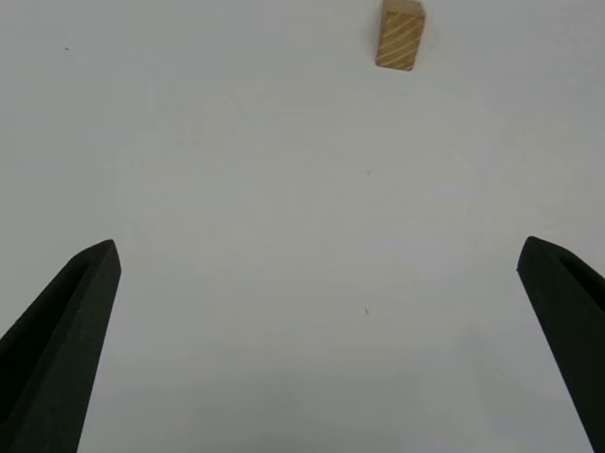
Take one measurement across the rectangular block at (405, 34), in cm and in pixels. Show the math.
True size: about 2.6 cm
Edges: (380, 31), (421, 36)
Size in the image = sqrt((421 - 380)^2 + (36 - 31)^2) = 41 px
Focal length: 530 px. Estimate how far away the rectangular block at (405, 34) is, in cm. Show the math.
Distance = focal length * true size / size in the image = 530 * 2.6 / 41 = 33.6 cm
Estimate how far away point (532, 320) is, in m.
0.344
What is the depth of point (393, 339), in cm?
34.1
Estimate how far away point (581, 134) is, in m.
0.351
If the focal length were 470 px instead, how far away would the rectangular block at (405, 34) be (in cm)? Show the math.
Distance = focal length * true size / size in the image = 470 * 2.6 / 41 = 29.8 cm
